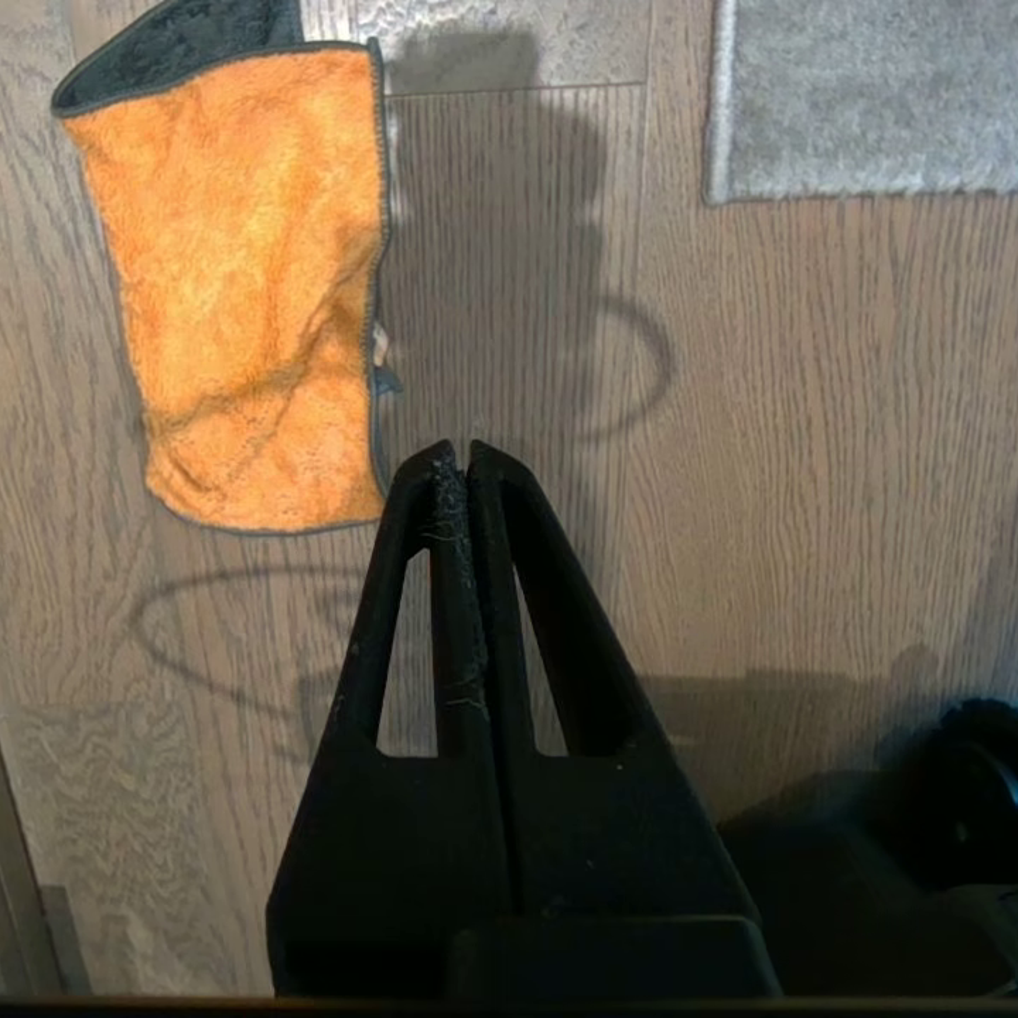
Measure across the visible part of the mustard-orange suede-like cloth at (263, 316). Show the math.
Actual size ≈ 22.4 cm
Opposite edges: (215, 66), (305, 529)
Size in pixels = √((305 − 215)² + (529 − 66)²) = 472 px
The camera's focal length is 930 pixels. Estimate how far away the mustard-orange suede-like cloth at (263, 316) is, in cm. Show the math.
Depth = focal length × actual size ÷ size in pixels = 930 × 22.4 ÷ 472 = 44.1 cm
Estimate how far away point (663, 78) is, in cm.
40.6
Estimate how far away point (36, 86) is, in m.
0.412
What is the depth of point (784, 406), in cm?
46.6
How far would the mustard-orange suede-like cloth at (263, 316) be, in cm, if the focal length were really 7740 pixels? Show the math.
Depth = focal length × actual size ÷ size in pixels = 7740 × 22.4 ÷ 472 = 367.3 cm
